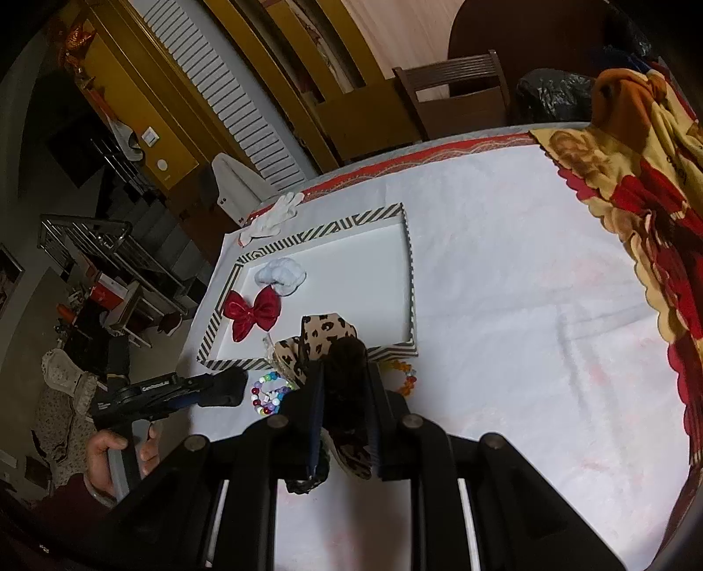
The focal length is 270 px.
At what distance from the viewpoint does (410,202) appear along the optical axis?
41.9cm

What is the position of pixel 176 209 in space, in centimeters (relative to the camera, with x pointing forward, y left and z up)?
(107.6, 78.9, 44.1)

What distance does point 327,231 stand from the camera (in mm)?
424

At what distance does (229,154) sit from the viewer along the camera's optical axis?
1.027 metres

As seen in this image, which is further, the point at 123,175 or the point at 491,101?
the point at 123,175

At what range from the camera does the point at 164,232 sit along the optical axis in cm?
243.4

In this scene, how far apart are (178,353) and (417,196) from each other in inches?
87.32

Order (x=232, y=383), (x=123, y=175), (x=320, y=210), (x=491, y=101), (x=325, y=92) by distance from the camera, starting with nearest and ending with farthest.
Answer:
(x=232, y=383)
(x=320, y=210)
(x=491, y=101)
(x=325, y=92)
(x=123, y=175)

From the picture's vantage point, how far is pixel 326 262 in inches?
16.30

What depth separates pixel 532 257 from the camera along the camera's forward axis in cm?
25.9

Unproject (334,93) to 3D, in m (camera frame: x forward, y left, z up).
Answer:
(0.804, 0.019, 0.790)

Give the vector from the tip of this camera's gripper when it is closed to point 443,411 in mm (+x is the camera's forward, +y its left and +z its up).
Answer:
(89, -94, -65)

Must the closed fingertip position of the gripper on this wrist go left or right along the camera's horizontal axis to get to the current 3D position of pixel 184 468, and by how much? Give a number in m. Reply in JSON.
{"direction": "left", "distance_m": 0.040}

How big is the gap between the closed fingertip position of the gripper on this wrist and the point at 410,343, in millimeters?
124

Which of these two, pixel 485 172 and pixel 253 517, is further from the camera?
pixel 485 172

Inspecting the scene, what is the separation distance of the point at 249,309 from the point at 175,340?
2.170 metres

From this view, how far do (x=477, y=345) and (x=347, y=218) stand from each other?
265mm

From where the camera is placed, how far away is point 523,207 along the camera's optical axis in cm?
30.4

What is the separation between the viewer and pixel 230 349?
401 millimetres

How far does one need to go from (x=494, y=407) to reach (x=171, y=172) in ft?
4.796

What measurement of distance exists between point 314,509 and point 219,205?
46.09 inches

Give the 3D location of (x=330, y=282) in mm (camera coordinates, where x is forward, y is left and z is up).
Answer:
(383, 13, 25)

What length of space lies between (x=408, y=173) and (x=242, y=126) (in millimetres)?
881

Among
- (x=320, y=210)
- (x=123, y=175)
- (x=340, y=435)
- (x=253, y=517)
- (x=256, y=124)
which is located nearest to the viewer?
(x=253, y=517)

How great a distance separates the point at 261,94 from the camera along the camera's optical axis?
89.8cm

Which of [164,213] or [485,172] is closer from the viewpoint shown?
[485,172]

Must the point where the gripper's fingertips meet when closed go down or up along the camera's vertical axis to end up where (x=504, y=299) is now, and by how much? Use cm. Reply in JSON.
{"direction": "up", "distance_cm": 3.8}
